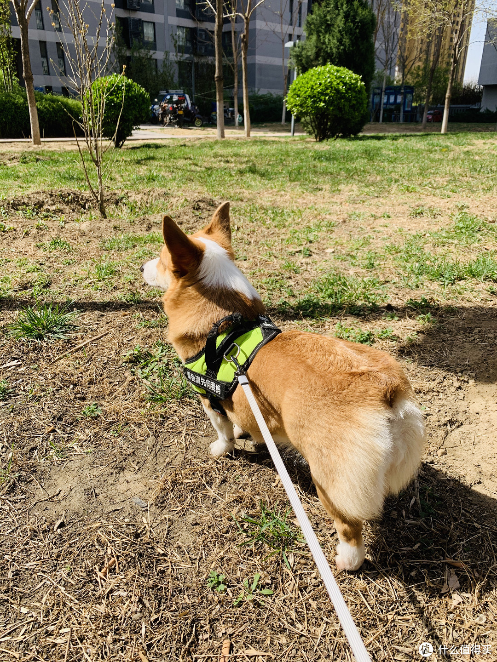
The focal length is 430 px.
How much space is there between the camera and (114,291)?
4.67 meters

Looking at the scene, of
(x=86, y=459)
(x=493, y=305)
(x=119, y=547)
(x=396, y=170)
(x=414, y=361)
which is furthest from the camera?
(x=396, y=170)

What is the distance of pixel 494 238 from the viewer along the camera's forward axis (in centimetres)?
591

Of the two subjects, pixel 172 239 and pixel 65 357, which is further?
pixel 65 357

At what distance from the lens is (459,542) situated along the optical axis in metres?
2.26

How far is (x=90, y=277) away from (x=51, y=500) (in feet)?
9.66

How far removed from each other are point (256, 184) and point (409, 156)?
5712 millimetres

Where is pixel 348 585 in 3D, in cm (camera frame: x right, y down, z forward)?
(48, 124, 209)

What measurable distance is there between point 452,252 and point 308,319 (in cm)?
262

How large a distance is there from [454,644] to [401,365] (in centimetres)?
207

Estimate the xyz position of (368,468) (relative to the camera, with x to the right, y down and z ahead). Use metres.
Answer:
(0.50, 0.57, 1.80)

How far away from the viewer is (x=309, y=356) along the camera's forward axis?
210 centimetres

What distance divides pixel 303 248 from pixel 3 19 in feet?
85.7

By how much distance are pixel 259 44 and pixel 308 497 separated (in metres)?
46.6

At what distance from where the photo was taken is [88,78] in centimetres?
561

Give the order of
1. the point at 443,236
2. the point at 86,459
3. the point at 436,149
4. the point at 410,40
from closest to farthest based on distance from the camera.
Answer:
the point at 86,459 < the point at 443,236 < the point at 436,149 < the point at 410,40

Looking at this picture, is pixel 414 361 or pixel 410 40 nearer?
pixel 414 361

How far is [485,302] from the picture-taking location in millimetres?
4395

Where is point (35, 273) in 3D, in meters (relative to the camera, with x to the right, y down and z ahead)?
(-2.43, -0.66, 4.90)

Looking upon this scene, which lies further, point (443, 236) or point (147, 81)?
point (147, 81)

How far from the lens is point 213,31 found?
4153cm

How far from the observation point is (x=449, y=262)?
528cm

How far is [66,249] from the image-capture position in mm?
5539
